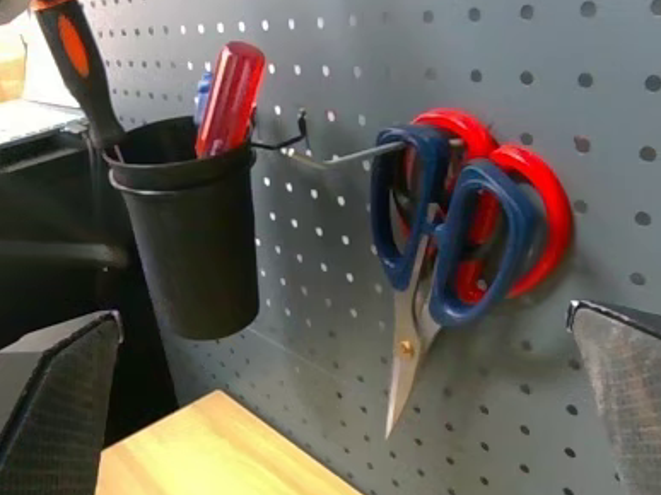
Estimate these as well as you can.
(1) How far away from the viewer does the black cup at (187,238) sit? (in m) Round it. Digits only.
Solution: 0.36
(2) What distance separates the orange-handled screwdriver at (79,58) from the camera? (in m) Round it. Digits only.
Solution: 0.32
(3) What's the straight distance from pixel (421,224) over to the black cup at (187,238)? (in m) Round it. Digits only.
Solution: 0.13
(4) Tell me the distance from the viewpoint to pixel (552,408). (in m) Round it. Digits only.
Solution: 0.32
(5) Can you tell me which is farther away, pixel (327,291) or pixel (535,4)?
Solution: pixel (327,291)
